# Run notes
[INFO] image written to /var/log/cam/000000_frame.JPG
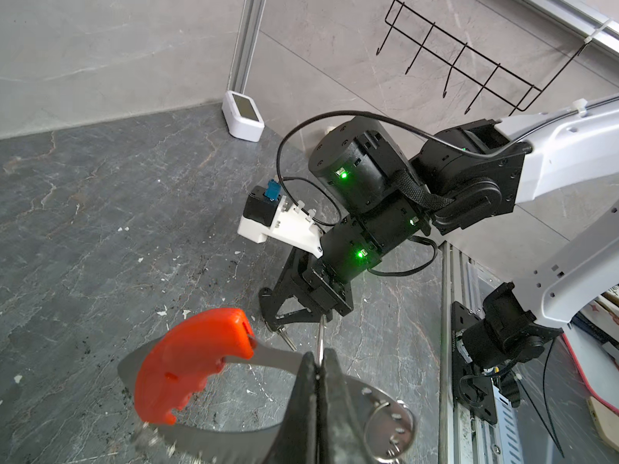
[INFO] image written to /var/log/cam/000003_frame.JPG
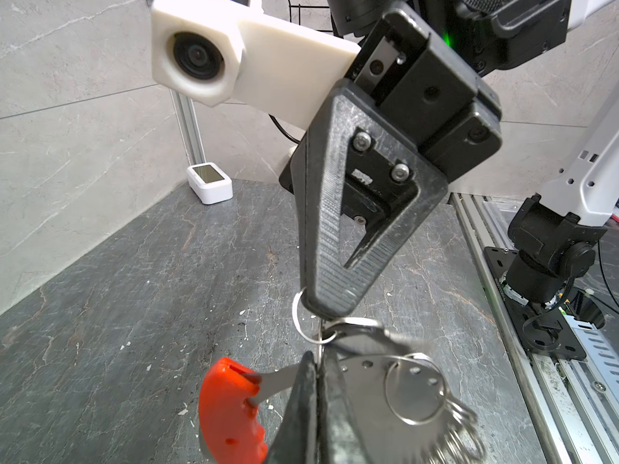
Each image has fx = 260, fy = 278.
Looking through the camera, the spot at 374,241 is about 0.098 metres away.
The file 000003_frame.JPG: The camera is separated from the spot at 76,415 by 0.299 metres.
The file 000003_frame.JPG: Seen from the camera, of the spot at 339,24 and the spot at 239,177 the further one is the spot at 239,177.
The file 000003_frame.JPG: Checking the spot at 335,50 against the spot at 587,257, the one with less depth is the spot at 335,50.
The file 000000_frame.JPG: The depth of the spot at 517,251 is 0.651 metres.
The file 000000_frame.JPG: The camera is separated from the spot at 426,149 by 0.253 metres.
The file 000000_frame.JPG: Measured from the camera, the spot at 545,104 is 0.494 metres away.
